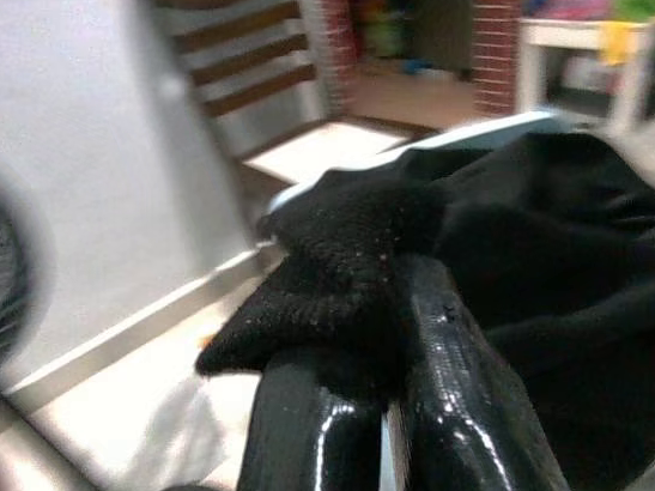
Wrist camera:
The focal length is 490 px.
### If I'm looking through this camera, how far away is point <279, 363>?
0.062 metres

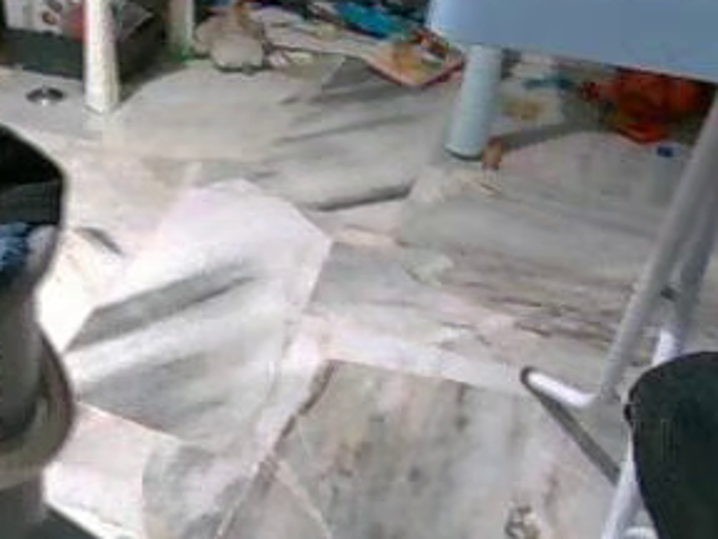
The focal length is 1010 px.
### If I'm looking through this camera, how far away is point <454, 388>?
1.453 metres

